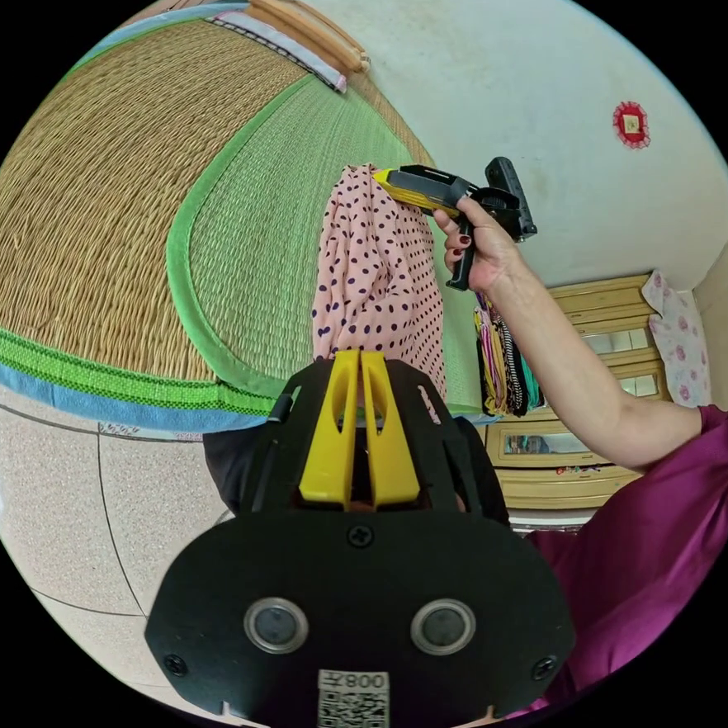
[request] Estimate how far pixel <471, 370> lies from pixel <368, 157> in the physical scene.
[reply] 81.4 cm.
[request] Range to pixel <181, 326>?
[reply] 13.8 cm.
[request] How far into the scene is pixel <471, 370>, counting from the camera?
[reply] 88.8 cm.
